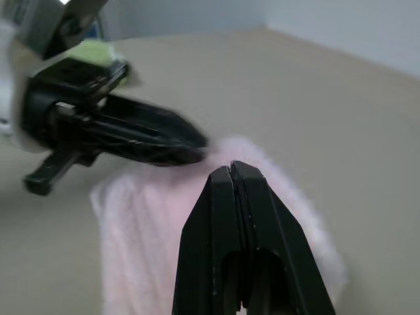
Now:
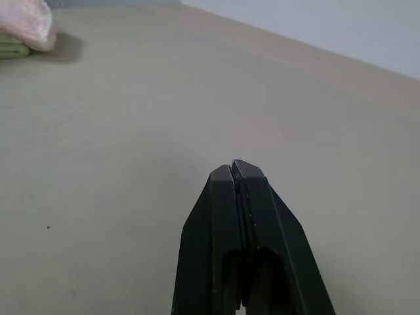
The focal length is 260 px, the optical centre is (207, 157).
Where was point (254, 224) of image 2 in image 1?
on the gripper
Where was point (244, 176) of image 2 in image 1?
on the gripper
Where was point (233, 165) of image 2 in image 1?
on the gripper
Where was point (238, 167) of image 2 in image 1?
on the gripper
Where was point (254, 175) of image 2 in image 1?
on the gripper
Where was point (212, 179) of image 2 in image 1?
on the gripper
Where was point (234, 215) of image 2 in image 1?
on the gripper
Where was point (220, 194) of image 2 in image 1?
on the gripper
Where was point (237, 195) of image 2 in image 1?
on the gripper
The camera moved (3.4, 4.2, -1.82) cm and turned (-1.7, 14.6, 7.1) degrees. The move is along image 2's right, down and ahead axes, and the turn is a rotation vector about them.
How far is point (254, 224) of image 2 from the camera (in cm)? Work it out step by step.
Same point in image 1: it moves with the camera, so can't triangulate
Estimated depth: about 6.2 cm
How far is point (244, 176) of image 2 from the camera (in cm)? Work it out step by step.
Same point in image 1: it moves with the camera, so can't triangulate
Estimated depth: about 7.6 cm
